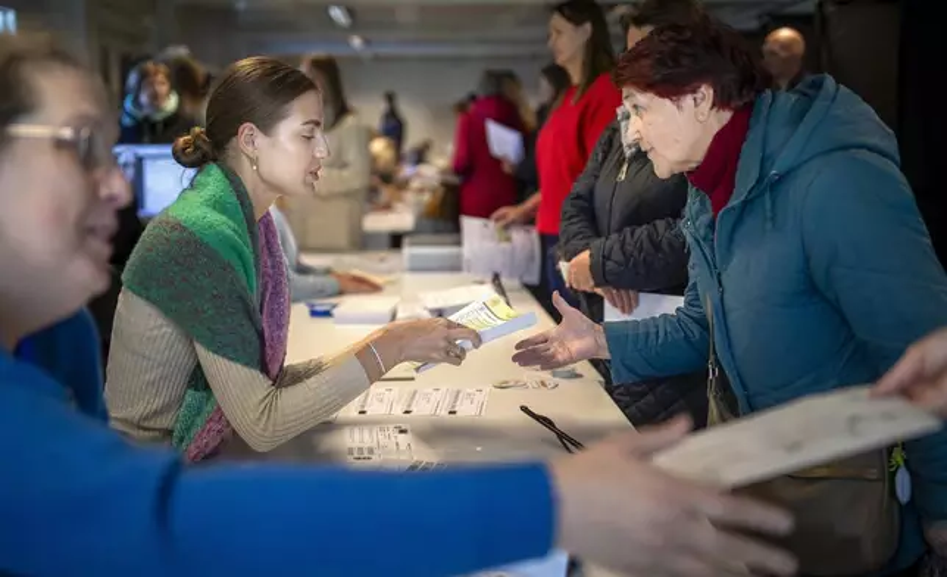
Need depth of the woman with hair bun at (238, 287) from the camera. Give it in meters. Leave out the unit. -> 2.66
